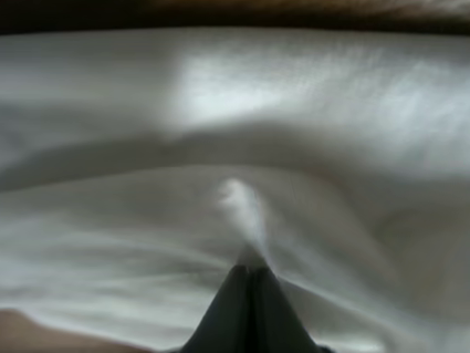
<question>How far forward until the jaws are level with the white fabric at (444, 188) (cm)?</question>
<answer>2.2</answer>
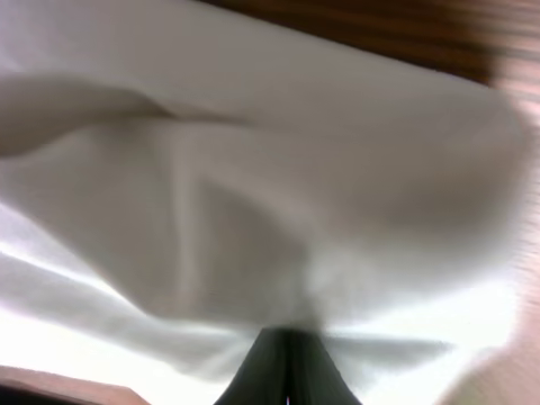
<question>How far forward until the jaws are level with the white garment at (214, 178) (cm)?</question>
<answer>0.6</answer>
